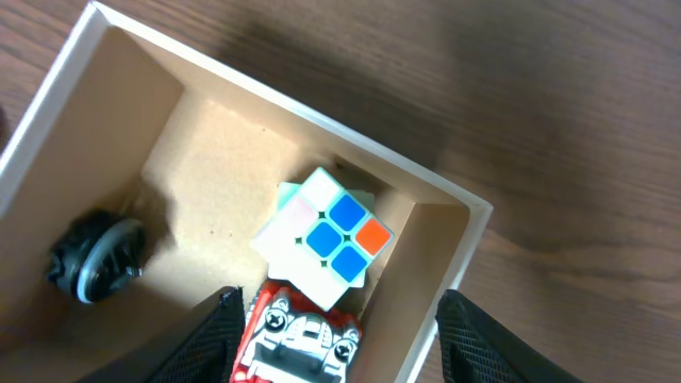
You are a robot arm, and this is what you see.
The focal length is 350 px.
### What distance separates the surface at 304,199 from the camera?
A: 0.098 metres
B: 0.184 metres
B

### How far does the surface at 604,185 lie from the point of view of this shot?
A: 0.257 metres
B: 0.116 metres
C: 0.172 metres
A

### Roughly how far is the surface at 402,205 from the surface at 350,203 in the actual scene?
A: 0.129 metres
B: 0.039 metres
C: 0.071 metres
D: 0.233 metres
C

### How far is the surface at 304,199 away from the surface at 111,192?
A: 0.380 metres
B: 0.218 metres
C: 0.072 metres
D: 0.125 metres
D

### Give the depth of the surface at 402,205 relative to the camera.
A: 0.158 metres
B: 0.245 metres
B

### Are the camera and the surface at 515,252 separated by more than 0.1 metres?
A: Yes
B: No
A

### Pick the nearer of the surface at 575,33 and the surface at 350,203.
A: the surface at 575,33
B: the surface at 350,203
B

